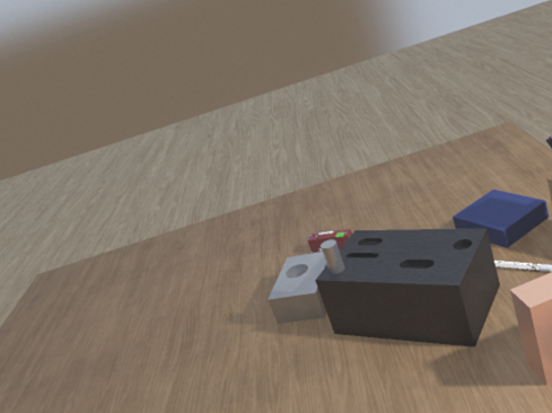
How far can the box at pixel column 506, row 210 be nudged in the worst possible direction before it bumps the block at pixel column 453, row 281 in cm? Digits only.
7.7

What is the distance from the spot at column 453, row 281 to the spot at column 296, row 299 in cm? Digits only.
22.3

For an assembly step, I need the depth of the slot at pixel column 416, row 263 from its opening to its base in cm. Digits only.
0.9

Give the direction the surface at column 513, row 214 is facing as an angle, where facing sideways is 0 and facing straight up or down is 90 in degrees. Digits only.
89

